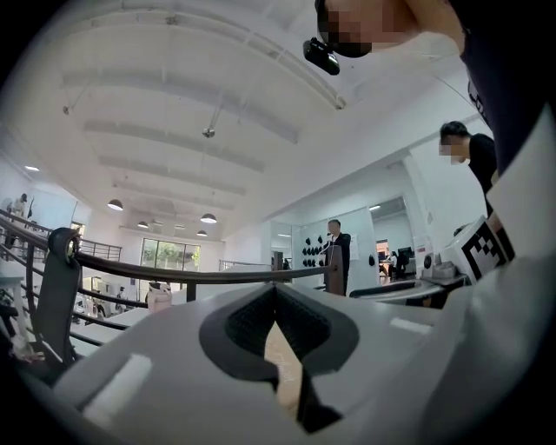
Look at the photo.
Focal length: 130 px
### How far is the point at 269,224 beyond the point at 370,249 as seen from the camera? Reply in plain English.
About 3.8 feet further away.

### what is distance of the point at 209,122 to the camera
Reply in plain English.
Looks like 7.2 feet.

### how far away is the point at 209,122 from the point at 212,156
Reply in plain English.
That's roughly 3.3 feet.

